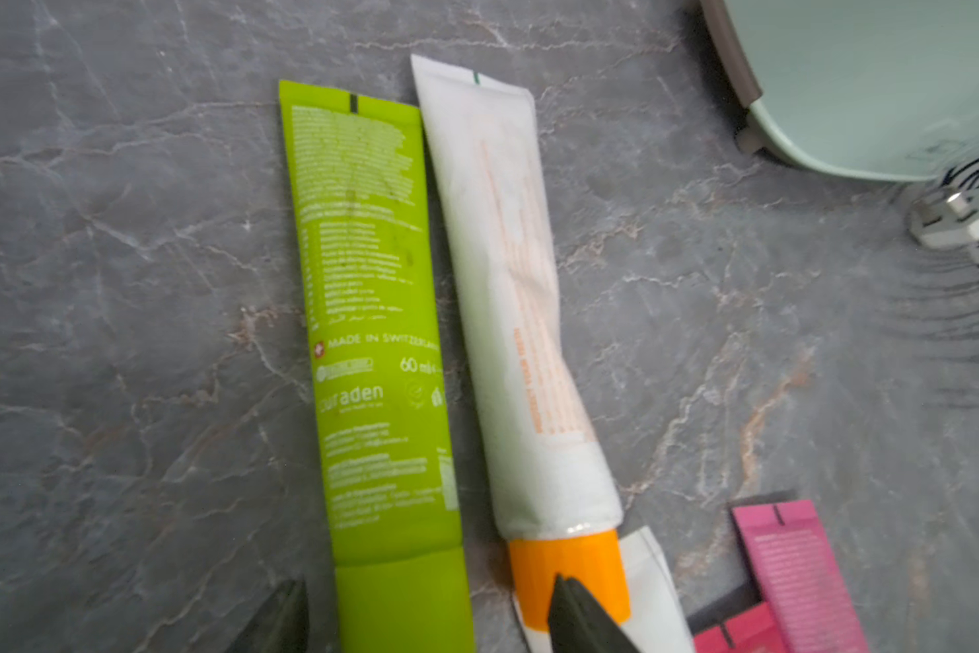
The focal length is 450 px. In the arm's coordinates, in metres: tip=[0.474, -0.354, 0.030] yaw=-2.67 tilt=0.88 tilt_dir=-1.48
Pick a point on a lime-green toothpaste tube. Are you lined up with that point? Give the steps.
Lime-green toothpaste tube: pixel (353, 139)
Spot straight below the gripper: (421, 594)
Offset right in the picture ≈ -0.021 m
Offset up in the picture ≈ 0.109 m
Picture right, in the arm's axes = (cos(yaw), sin(yaw)) = (cos(-2.67), sin(-2.67)) = (-0.891, -0.454)
Picture up, in the arm's axes = (-sin(yaw), cos(yaw)) = (0.454, -0.891)
Move = offset right · picture right + offset up · picture up = -0.021 · (-0.891, -0.454) + 0.109 · (0.454, -0.891) = (0.068, -0.088) m
Goal = tip + move = (0.474, -0.354) + (0.068, -0.088) = (0.542, -0.442) m
Length of the move = √(0.068² + (-0.088)²) = 0.111 m
Lined up (within 0.02 m)? 0.111 ≥ 0.02, so no
